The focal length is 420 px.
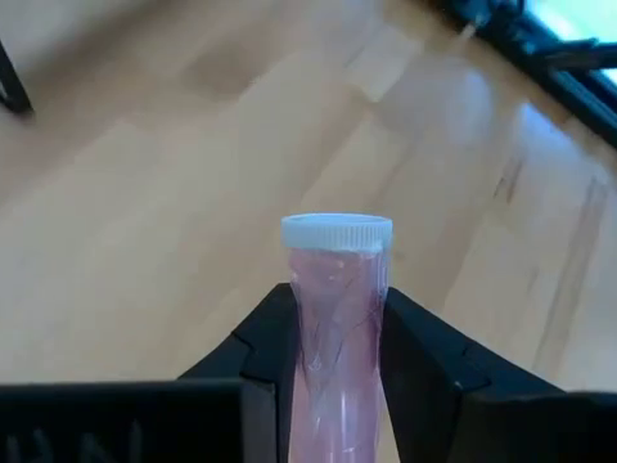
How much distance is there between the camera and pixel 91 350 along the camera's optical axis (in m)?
0.245

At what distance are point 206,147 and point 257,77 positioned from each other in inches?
3.41

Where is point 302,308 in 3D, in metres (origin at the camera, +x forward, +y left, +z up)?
(0.098, 0.001, -0.018)

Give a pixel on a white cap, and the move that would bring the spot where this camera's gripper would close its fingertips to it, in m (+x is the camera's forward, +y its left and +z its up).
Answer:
[337,232], offset (-0.014, 0.002, 0.020)

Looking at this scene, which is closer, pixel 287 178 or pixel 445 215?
pixel 287 178

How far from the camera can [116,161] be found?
0.958 feet

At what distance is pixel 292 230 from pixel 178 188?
22.5 cm

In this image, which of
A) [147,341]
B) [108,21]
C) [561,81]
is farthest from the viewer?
[561,81]

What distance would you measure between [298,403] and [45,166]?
26.1 cm

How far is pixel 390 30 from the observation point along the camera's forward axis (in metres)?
0.440

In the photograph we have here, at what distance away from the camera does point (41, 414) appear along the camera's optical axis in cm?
3.4

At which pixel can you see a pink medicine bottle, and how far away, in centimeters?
[337, 309], 9.9 centimeters

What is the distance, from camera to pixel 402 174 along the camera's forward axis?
37.3 cm

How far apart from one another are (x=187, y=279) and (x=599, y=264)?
1.294ft

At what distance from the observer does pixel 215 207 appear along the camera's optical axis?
0.304 metres

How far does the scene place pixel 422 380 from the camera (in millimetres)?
73

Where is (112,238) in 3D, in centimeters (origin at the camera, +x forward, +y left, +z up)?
(27.2, 12.9, -0.5)

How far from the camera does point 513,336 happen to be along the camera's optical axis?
13.65 inches

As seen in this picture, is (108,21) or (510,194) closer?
(108,21)
